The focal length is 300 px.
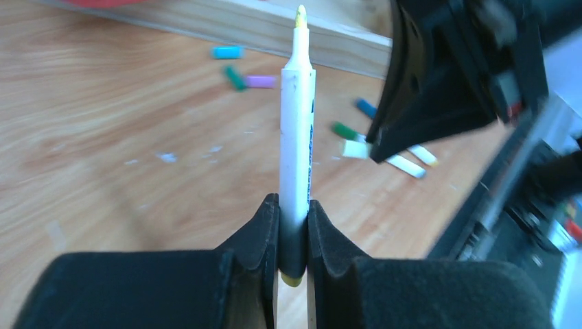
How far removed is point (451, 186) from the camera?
1.209 feet

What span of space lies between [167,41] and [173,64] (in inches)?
1.21

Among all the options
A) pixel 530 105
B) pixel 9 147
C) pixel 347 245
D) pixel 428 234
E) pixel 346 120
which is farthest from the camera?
pixel 346 120

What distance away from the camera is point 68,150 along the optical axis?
226mm

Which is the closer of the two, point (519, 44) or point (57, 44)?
point (519, 44)

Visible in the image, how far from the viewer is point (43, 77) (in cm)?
24.3

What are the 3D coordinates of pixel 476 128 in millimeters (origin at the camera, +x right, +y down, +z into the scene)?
(112, -24, 183)

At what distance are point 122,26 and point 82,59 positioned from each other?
58 mm

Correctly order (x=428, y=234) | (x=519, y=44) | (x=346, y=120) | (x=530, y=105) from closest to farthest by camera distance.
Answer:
(x=519, y=44) < (x=530, y=105) < (x=428, y=234) < (x=346, y=120)

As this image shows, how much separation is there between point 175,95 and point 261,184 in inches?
4.68

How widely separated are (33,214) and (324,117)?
26.9 centimetres

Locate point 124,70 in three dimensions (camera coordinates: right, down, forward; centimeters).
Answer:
(-16.0, -9.1, 27.3)

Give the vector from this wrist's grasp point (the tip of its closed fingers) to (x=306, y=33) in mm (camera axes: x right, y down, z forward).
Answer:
(4, -64, -50)

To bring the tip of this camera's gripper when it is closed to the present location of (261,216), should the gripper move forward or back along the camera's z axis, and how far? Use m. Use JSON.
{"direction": "back", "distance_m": 0.038}

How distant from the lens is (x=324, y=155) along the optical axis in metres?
0.315

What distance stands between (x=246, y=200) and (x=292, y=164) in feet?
0.527

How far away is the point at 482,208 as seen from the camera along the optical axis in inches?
14.82

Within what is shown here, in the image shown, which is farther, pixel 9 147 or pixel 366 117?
pixel 366 117

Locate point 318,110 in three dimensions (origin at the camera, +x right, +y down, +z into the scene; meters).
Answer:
(0.026, -0.066, 0.341)

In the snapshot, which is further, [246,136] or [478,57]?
[246,136]

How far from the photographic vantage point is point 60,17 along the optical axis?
272 mm

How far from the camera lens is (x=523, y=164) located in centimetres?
44.1

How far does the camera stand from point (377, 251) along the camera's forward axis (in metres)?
0.287

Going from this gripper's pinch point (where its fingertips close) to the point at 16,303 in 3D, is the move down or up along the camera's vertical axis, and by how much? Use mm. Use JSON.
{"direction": "down", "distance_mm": 64}

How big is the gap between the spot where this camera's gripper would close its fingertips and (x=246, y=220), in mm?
116

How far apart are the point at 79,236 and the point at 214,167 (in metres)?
0.110

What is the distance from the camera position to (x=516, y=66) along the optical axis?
132mm
